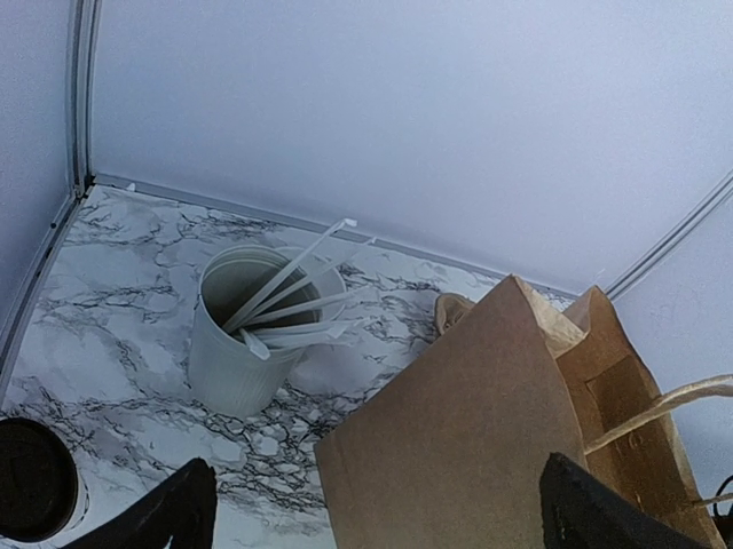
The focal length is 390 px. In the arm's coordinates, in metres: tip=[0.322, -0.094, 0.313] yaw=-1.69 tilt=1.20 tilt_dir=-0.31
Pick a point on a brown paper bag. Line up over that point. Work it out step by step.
Brown paper bag: at (436, 463)
Going straight down, the gripper lands at: (235, 531)
Gap right in the image ≈ 0.088 m
Gap up in the image ≈ 0.038 m
Image right, in the arm's axes = (cos(yaw), sin(yaw)) = (cos(-1.69), sin(-1.69)) = (-0.119, -0.993)
Image up, in the arm's axes = (-sin(yaw), cos(yaw)) = (0.993, -0.119)
Move = gap right × image right + gap up × image up = 0.088 × (-0.119, -0.993) + 0.038 × (0.993, -0.119) = (0.027, -0.092) m
New position = tip + move = (0.322, -0.094) + (0.027, -0.092) = (0.349, -0.186) m
Length of the move = √(0.027² + (-0.092)²) = 0.096 m
Lined up already (within 0.02 m)? 0.096 ≥ 0.02, so no
